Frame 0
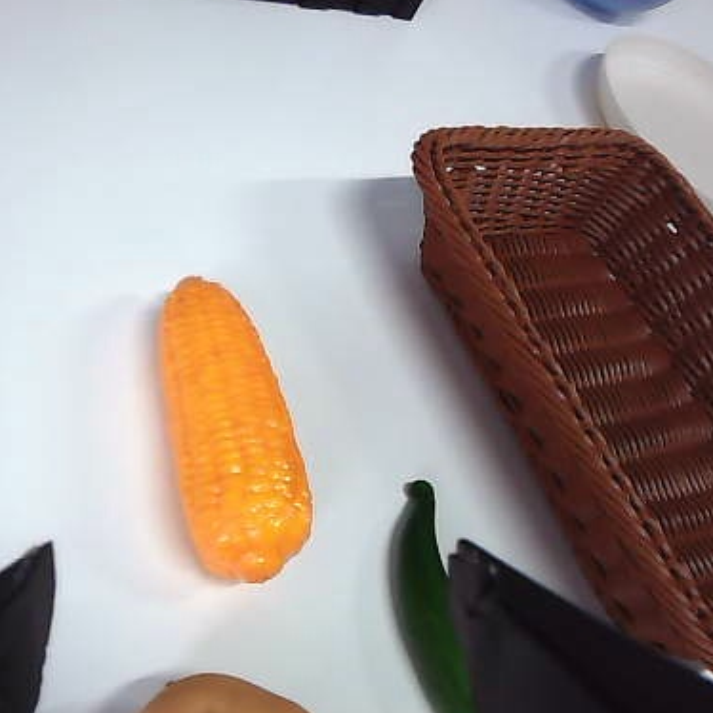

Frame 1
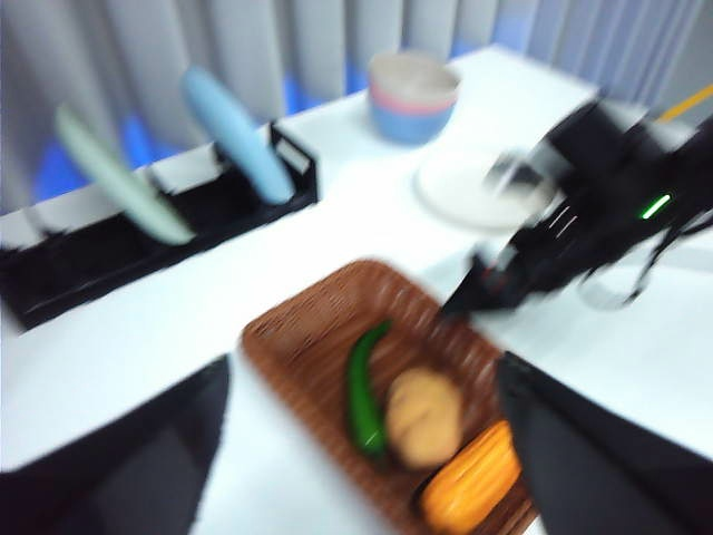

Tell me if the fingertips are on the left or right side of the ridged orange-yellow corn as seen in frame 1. left
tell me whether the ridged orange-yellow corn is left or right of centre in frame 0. left
